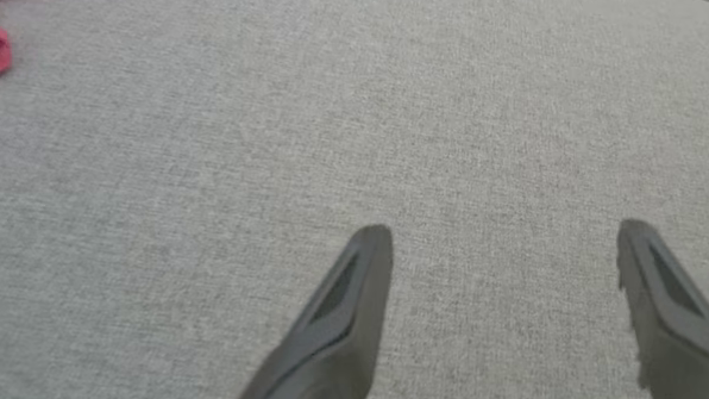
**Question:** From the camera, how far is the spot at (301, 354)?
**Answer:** Around 7.9 centimeters.

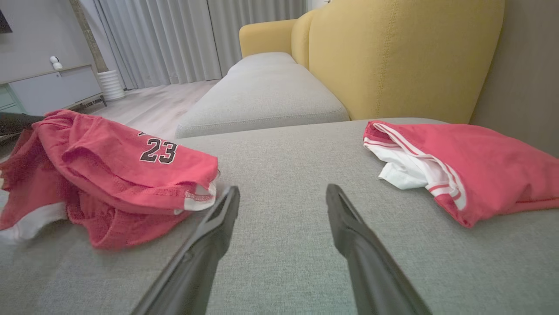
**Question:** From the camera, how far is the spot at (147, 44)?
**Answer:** Around 335.0 centimeters.

